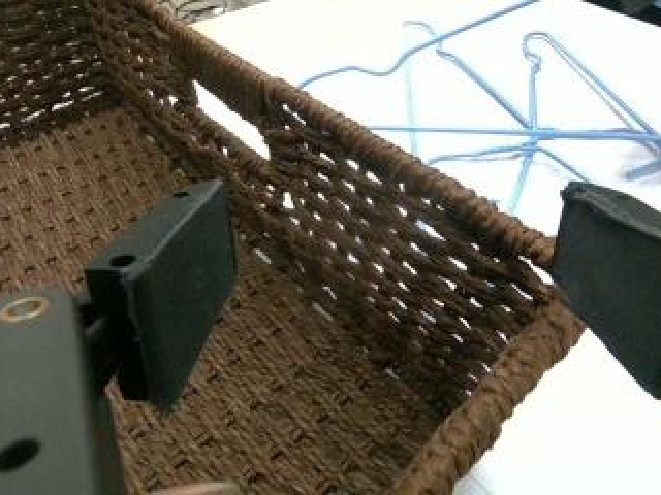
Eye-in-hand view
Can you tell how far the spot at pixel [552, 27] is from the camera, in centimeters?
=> 48.9 centimeters.
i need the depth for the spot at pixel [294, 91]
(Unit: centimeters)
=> 18.3 centimeters.
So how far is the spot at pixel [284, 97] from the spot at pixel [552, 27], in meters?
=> 0.448 meters.
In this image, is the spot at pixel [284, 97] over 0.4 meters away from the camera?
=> No.
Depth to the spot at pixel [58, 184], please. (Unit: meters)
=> 0.311 meters.
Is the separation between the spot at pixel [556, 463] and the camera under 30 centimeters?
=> Yes.
